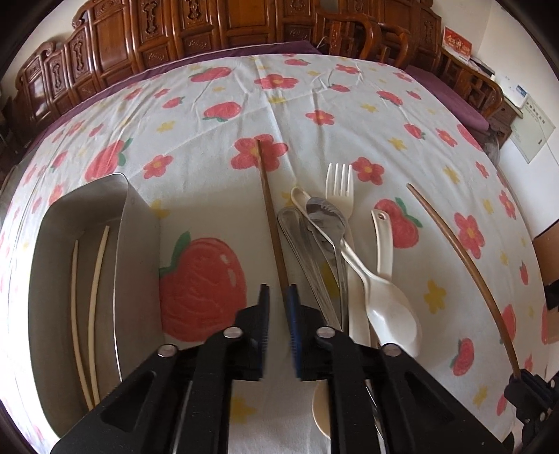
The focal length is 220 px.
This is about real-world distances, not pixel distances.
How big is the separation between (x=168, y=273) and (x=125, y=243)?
0.049 meters

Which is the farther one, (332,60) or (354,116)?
(332,60)

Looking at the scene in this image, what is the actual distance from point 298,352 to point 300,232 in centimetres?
10.1

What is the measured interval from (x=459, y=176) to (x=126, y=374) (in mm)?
373

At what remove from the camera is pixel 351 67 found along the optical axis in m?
0.331

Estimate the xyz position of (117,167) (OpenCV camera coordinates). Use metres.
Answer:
(-0.197, -0.086, 0.196)

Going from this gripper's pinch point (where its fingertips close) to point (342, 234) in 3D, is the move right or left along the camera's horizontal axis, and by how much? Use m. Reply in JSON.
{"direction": "right", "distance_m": 0.045}

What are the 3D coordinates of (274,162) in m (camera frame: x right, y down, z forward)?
(-0.004, -0.070, 0.192)

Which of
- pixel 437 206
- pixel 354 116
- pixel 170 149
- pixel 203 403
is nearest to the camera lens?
pixel 203 403

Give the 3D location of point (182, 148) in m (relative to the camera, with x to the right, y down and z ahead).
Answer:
(-0.105, -0.098, 0.203)

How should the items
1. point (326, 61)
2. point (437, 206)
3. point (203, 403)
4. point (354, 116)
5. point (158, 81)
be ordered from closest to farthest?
point (203, 403), point (437, 206), point (354, 116), point (158, 81), point (326, 61)

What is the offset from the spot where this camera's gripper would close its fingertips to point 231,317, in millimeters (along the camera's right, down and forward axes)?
(-32, 19, 3)

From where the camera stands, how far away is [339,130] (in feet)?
0.719

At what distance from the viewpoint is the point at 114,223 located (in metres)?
0.159

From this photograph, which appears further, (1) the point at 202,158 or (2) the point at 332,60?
(2) the point at 332,60

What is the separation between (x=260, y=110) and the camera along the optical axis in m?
0.233

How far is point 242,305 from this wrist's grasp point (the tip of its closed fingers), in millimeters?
27

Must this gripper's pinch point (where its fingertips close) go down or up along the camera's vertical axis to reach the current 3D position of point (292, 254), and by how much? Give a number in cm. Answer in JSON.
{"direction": "up", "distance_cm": 2.2}

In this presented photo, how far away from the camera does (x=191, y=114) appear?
9.21 inches

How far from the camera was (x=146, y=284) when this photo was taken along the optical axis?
0.122 m

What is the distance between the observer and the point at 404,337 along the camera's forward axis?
0.337 ft

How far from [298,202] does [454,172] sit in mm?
227

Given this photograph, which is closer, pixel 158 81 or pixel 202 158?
pixel 202 158

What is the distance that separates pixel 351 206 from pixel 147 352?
0.184 m

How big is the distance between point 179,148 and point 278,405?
0.251 m

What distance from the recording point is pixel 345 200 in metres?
0.175

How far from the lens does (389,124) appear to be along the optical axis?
0.234 metres
